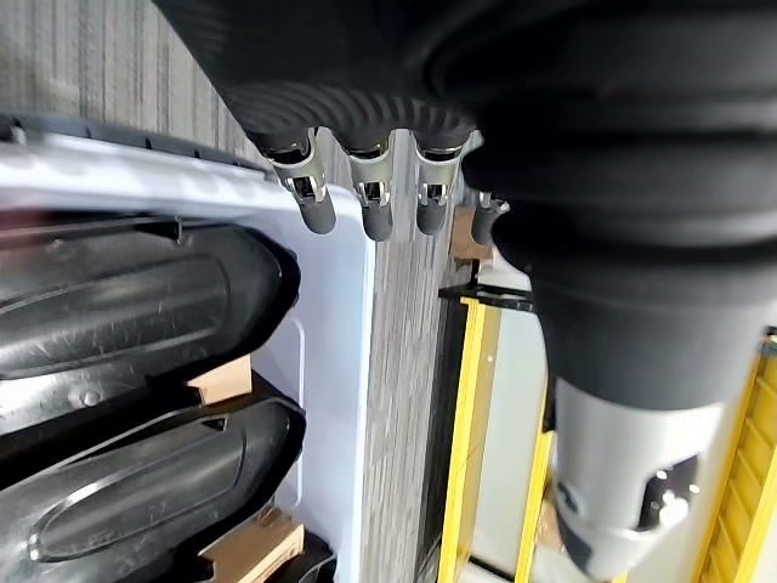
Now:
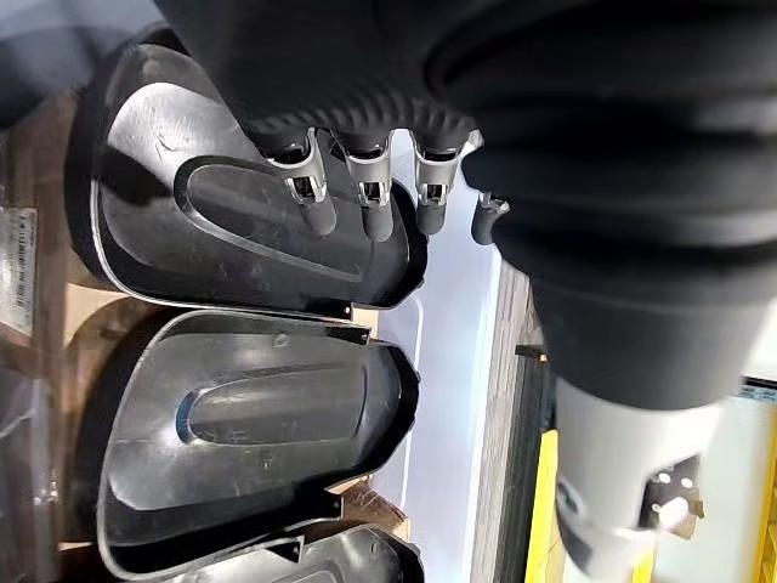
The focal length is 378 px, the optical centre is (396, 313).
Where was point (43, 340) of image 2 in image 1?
out of view
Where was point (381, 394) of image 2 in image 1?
[264, 433]
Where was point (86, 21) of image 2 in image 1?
out of view
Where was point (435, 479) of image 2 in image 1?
[324, 490]
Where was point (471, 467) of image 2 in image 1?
[354, 481]
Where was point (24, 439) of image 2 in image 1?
out of view
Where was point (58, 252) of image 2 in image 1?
out of view
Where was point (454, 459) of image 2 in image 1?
[340, 475]
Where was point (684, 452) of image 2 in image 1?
on the gripper
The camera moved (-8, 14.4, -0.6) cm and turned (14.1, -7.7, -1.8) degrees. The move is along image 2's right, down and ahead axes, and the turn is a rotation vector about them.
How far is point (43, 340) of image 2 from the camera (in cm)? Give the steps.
In image 1: out of view, so can't triangulate
Depth by eye ~ 21.5 cm
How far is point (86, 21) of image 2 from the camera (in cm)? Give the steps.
In image 1: out of view, so can't triangulate
Depth by eye ~ 21.0 cm
